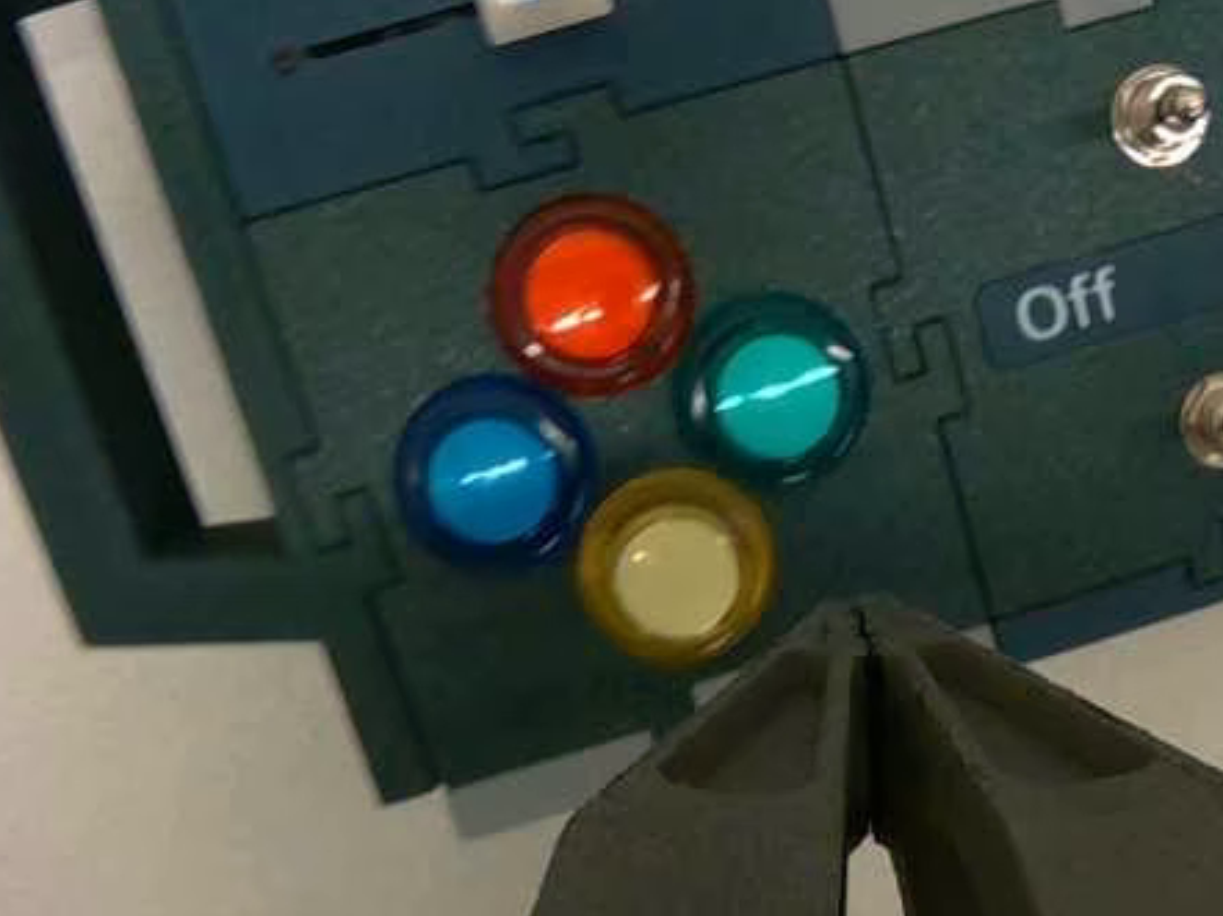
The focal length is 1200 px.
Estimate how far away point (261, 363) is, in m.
0.190
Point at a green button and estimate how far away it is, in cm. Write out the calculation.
Position in the image: (778, 377)
Edge pixels: (715, 398), (842, 398)
Span in pixels = 842 - 715 = 127 px
Physical span: about 2.0 cm
Depth = focal length * physical span / span in pixels = 1200 * 2.0 / 127 = 18.9 cm
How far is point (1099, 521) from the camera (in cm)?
21.0
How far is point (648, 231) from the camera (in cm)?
19.1
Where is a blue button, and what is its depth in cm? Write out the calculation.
Position in the image: (493, 477)
Edge pixels: (427, 481), (560, 481)
Span in pixels = 560 - 427 = 133 px
Physical span: about 2.1 cm
Depth = focal length * physical span / span in pixels = 1200 * 2.1 / 133 = 18.9 cm
